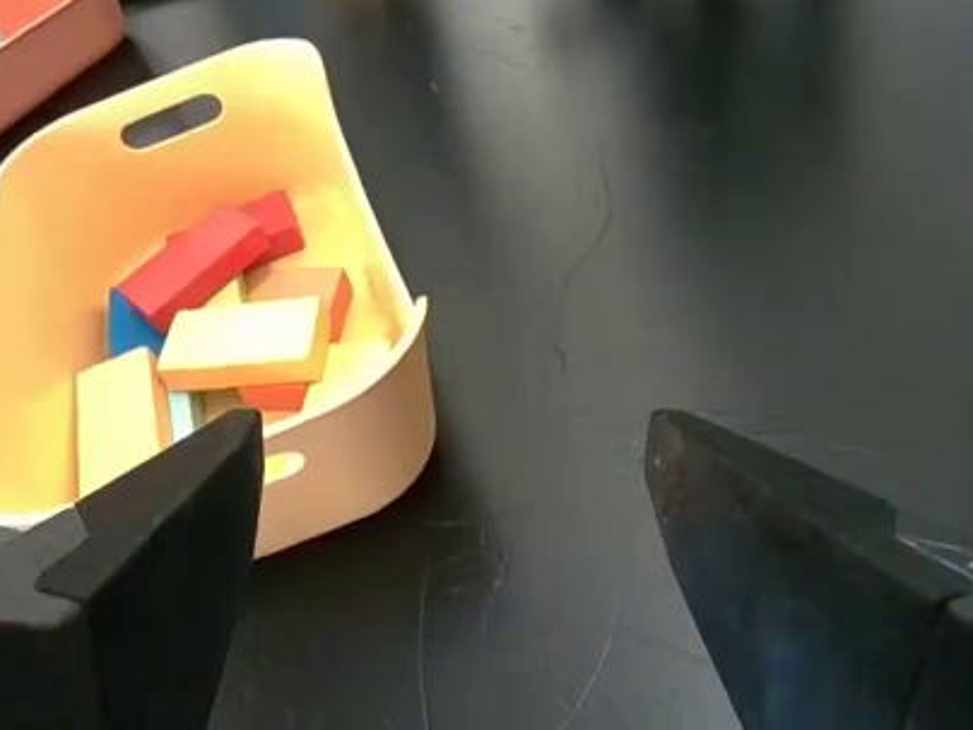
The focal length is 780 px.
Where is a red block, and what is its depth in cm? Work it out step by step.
Pixel: (213, 251)
Opposite edges: (138, 308), (252, 220)
Span in the image = sqrt((252 - 138)**2 + (308 - 220)**2) = 144 px
Physical span ~ 6.0 cm
Depth = focal length * physical span / span in the image = 780 * 6.0 / 144 = 32.5 cm
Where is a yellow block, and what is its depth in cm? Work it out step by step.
Pixel: (239, 345)
Opposite edges: (163, 350), (326, 337)
Span in the image = sqrt((326 - 163)**2 + (350 - 337)**2) = 164 px
Physical span ~ 6.2 cm
Depth = focal length * physical span / span in the image = 780 * 6.2 / 164 = 29.5 cm
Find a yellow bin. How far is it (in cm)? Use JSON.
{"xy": [95, 196], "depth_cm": 35.4}
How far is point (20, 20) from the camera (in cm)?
62.9
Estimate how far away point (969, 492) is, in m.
0.22
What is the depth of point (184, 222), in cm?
37.3
